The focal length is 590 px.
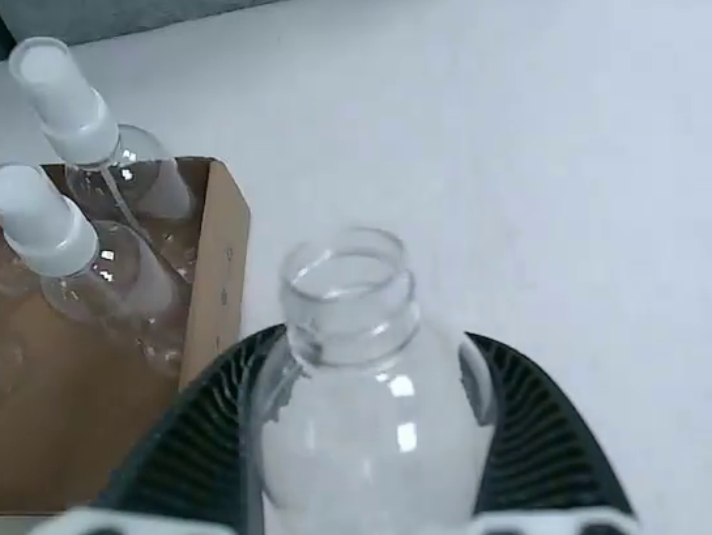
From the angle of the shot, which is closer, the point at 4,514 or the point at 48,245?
the point at 48,245

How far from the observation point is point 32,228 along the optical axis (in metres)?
0.183

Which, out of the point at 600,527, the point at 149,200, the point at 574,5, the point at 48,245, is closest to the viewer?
the point at 600,527

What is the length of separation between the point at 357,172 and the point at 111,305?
156 millimetres

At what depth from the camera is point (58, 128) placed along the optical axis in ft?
0.711

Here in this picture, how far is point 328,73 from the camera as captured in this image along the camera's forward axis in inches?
14.70

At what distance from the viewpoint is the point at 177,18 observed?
427 mm

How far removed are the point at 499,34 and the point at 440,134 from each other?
3.37 inches

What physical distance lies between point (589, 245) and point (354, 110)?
0.159 m

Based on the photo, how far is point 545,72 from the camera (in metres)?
0.350

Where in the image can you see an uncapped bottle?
(356, 431)

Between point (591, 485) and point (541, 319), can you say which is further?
point (541, 319)

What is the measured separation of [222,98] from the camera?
37.6 centimetres

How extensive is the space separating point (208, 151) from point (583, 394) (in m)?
0.249

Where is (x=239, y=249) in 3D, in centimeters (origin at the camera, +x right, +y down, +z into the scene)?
(-6.0, -0.9, 30.7)

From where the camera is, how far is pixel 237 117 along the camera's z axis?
36.7 cm

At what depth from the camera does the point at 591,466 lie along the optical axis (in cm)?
8.9

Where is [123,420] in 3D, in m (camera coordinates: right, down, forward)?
(-0.113, 0.075, 0.295)
